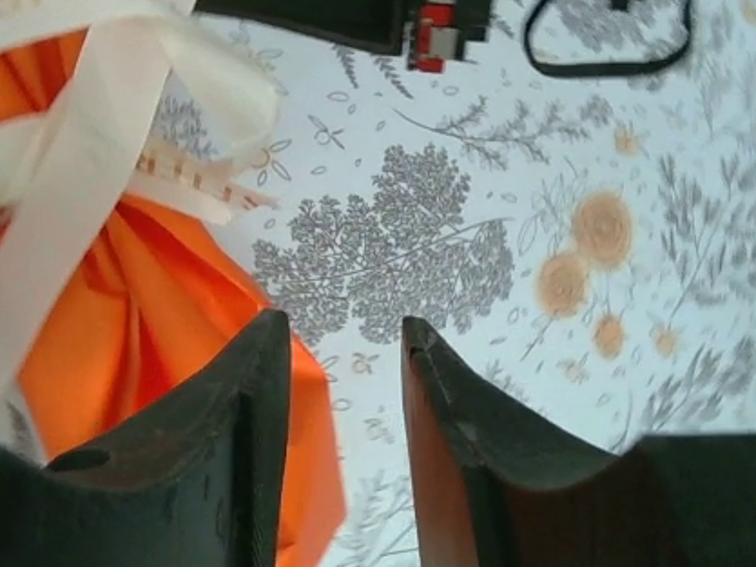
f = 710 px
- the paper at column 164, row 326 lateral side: Left
